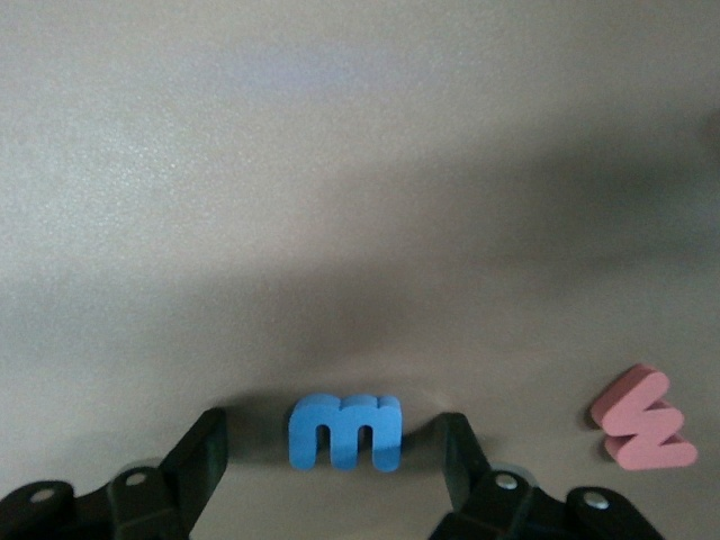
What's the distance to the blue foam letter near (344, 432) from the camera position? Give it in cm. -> 14cm
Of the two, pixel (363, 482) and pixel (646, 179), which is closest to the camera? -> Pixel (646, 179)
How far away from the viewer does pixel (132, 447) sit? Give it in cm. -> 15cm
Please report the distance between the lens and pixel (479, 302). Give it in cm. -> 14cm
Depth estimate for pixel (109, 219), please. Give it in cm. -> 13cm
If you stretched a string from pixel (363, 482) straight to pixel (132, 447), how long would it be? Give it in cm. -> 8cm
